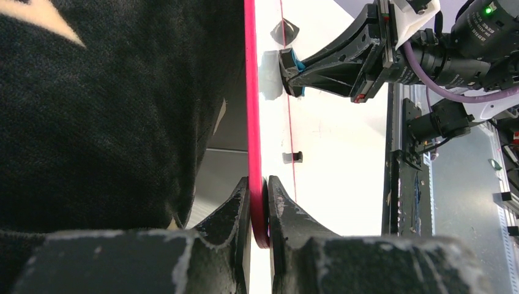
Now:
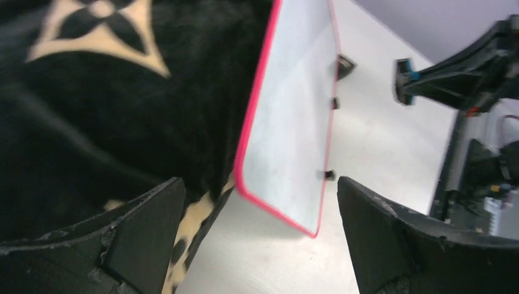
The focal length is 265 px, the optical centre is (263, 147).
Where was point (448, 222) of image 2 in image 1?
[399, 180]
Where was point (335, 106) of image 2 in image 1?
hidden
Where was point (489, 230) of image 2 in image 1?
[429, 181]
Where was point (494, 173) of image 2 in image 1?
[430, 128]
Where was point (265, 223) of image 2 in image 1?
hidden
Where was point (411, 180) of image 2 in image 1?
[366, 147]
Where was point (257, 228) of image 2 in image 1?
hidden
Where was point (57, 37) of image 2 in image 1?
out of view
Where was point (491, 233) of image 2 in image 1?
[430, 183]
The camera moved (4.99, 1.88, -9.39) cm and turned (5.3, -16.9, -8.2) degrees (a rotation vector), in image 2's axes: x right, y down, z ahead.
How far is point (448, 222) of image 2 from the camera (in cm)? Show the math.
Same point in image 1: (399, 180)
Lens distortion: small
Without the rotation = (399, 180) rotated by (-5.3, 16.9, 8.2) degrees = (514, 247)
Shift in x = 514 - 448 = 66 px
Pixels from centre = 514 - 263 = 251 px
Depth = (focal length × move right - pixels from centre × move ahead) / shift = (265 × 4.99 - 251 × (-9.39)) / 66 = (1322.35 - (-2356.89)) / 66 = 3679.24 / 66 = 55.7 cm
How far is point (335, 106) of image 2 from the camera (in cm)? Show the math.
Same point in image 1: hidden, so can't triangulate
Depth ≈ 56.1 cm
